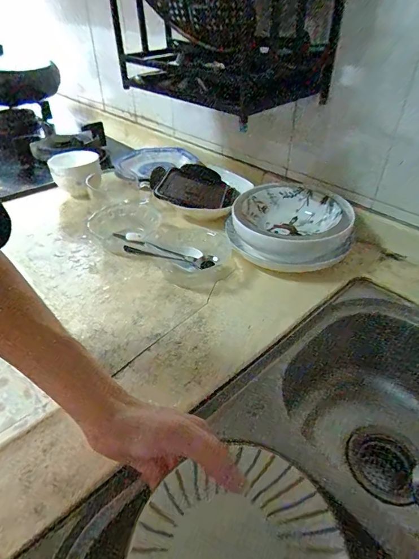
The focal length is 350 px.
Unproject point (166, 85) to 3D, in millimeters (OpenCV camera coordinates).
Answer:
(-73, -327, 587)

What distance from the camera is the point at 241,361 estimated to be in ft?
1.50

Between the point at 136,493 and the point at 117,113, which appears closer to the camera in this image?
the point at 136,493

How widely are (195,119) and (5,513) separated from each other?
2.771 feet

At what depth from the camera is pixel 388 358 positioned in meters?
0.57

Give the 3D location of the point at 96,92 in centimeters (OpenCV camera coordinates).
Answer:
(-39.4, -65.0, 121.0)

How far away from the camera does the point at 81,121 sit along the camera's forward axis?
1316 millimetres

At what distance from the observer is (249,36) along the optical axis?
0.52 m

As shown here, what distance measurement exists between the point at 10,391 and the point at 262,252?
1.21 m

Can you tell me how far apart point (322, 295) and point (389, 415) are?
23.5cm

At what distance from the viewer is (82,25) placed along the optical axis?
1083 mm

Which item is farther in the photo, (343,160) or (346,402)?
(343,160)

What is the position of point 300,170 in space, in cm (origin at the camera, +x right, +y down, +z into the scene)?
(19.2, -23.0, 73.7)

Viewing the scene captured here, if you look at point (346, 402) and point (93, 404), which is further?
point (346, 402)

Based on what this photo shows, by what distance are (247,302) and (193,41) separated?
48.0cm

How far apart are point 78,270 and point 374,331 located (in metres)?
0.50

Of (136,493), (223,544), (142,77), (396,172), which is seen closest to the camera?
(223,544)

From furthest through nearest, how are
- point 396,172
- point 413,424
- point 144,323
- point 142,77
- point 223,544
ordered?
point 396,172
point 142,77
point 413,424
point 144,323
point 223,544

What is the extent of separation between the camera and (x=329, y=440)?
0.58 meters

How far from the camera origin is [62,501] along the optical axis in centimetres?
32.6

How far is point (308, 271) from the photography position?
0.57 meters

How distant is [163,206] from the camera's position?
0.77 meters

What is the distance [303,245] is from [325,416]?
0.966ft
